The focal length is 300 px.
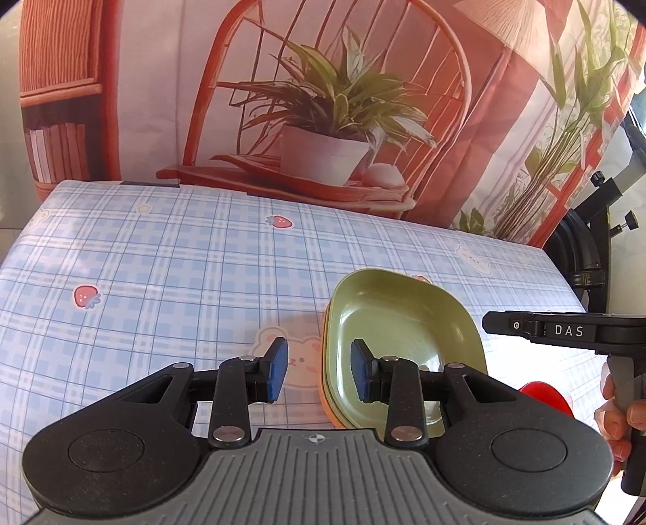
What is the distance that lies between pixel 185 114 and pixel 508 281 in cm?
56.1

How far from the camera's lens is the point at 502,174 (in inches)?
21.05

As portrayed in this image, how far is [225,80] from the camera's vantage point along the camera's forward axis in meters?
0.337

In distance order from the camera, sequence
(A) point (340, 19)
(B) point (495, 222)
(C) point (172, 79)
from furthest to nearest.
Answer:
1. (B) point (495, 222)
2. (C) point (172, 79)
3. (A) point (340, 19)

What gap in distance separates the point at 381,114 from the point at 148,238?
37.0cm

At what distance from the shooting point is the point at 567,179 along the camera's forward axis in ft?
1.795

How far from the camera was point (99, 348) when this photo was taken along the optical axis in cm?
19.0

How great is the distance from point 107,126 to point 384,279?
0.441 metres

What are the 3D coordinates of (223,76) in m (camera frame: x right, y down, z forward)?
(-0.126, -0.266, 0.331)

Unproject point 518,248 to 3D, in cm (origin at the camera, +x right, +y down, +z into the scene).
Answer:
(41.8, -5.1, 52.5)

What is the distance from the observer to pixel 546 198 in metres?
0.585

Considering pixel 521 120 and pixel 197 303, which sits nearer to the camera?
pixel 197 303

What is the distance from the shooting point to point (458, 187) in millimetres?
558

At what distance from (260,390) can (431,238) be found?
1.328 ft

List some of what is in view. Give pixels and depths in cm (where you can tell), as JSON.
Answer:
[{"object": "orange dish", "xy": [331, 412], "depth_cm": 18.2}, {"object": "red round dish", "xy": [545, 398]}]

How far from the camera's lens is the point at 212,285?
26.8 centimetres

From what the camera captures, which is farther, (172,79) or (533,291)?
(533,291)

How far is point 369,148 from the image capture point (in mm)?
462
